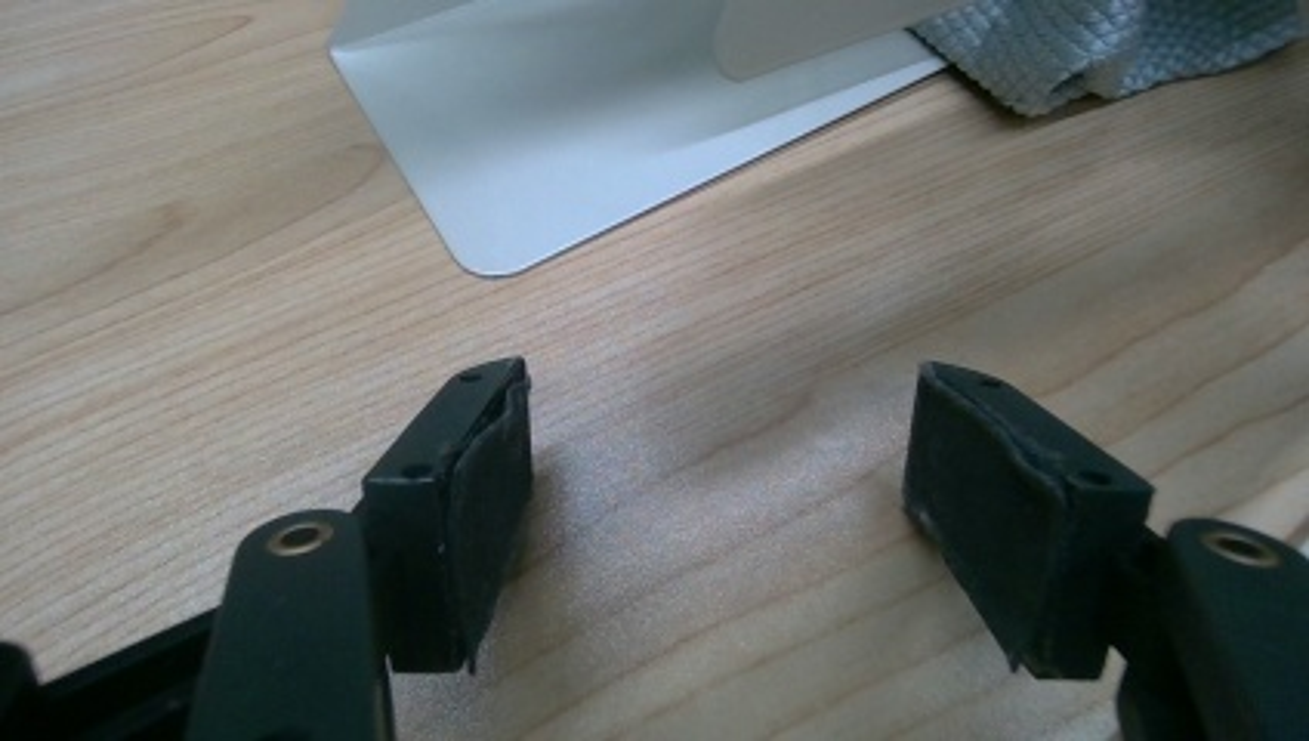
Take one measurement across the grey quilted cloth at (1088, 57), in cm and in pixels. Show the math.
Physical size ~ 7.6 cm
Edges: (946, 57), (1258, 57)
Apparent size = 1258 - 946 = 312 px
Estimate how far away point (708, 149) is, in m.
0.145
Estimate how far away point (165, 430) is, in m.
0.112
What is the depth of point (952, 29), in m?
0.160
